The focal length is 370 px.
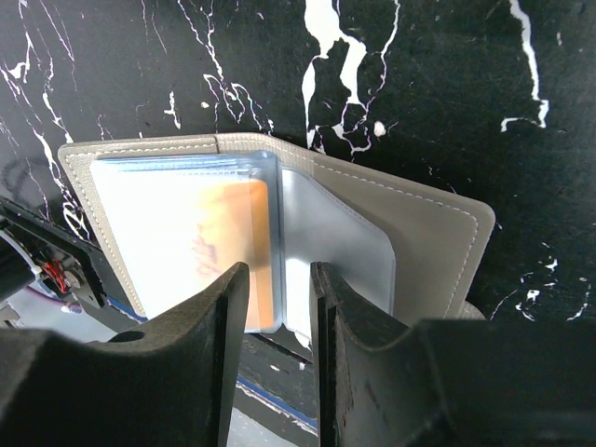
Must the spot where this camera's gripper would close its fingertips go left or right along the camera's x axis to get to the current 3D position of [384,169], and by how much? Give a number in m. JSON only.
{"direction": "right", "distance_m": 0.036}

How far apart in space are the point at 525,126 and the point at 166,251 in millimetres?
135

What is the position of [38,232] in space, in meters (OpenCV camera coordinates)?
(-0.234, 0.005, 0.326)

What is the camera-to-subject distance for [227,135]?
0.135 meters

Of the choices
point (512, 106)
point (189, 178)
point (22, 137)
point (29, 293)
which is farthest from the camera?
point (29, 293)

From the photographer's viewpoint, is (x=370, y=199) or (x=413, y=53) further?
(x=370, y=199)

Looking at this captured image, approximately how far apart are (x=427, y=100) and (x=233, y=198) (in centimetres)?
7.5

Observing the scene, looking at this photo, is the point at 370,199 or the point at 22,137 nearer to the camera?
the point at 370,199

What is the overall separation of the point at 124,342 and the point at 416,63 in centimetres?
9.7

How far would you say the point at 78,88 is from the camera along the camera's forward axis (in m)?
0.182

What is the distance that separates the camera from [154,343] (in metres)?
0.067

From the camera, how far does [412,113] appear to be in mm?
106

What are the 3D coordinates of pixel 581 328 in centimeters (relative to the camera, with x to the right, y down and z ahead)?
(2.6, 0.9, 3.4)

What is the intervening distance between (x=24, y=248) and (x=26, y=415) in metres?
0.381

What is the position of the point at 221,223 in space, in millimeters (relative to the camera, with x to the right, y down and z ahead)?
(-31, -1, 145)

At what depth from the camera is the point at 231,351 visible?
10.9cm

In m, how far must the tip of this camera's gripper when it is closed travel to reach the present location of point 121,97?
0.109

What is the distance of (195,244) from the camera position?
5.97 inches

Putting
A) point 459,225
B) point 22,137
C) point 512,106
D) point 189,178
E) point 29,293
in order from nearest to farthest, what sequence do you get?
point 512,106
point 459,225
point 189,178
point 22,137
point 29,293

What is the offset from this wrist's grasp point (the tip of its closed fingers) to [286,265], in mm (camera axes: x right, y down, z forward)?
(3, 0, 14)

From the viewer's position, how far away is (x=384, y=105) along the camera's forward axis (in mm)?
109

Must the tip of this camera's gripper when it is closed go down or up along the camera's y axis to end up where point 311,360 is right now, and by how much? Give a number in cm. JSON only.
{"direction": "down", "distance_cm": 6.1}

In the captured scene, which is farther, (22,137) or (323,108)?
(22,137)

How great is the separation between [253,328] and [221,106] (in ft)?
0.348

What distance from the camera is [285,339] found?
0.215 m

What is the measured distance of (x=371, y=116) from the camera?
11.3 centimetres

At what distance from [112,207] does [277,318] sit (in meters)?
0.090
